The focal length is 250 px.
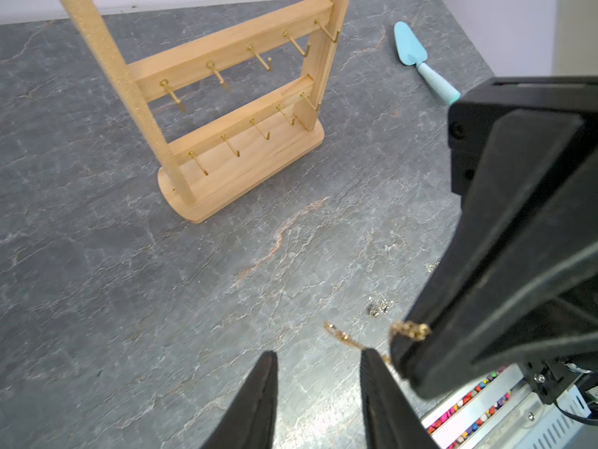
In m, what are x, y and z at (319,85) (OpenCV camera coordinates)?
(0.029, -0.172, 0.331)

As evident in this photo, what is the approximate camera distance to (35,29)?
401mm

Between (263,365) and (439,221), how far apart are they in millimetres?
407

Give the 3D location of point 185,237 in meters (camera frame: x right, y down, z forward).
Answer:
(-0.146, 0.016, 0.340)

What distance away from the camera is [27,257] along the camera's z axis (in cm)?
30.9

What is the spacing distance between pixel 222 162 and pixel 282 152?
3.51 inches

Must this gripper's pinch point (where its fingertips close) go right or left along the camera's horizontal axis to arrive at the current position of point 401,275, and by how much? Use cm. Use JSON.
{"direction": "right", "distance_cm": 14.8}

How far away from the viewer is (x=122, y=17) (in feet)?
1.42

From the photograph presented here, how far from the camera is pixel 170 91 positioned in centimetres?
20.3

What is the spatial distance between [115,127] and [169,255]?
196 mm

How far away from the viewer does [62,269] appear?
310mm

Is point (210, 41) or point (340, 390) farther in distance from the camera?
point (340, 390)

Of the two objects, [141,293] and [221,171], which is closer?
[141,293]

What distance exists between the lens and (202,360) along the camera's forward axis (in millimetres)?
301

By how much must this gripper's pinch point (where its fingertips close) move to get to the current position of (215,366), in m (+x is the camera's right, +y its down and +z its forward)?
(-0.102, 0.104, 0.205)

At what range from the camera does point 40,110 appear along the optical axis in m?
0.36

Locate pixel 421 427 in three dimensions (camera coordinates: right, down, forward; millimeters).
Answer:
(30, 47, 61)

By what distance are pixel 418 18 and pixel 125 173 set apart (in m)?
0.68

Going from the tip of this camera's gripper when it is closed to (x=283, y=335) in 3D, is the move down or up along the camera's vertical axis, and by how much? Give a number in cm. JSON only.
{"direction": "down", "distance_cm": 8.0}

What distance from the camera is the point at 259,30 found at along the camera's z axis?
8.67 inches

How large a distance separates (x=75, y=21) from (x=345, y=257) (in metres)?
0.33

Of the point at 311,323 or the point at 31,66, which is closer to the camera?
the point at 311,323

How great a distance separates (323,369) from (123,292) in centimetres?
25.5

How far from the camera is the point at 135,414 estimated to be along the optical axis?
27.8 cm

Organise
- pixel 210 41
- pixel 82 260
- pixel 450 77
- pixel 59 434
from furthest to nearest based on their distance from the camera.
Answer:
pixel 450 77 > pixel 82 260 > pixel 59 434 > pixel 210 41

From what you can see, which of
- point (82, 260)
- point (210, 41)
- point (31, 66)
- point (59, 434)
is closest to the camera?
point (210, 41)

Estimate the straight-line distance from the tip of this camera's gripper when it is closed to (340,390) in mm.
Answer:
262
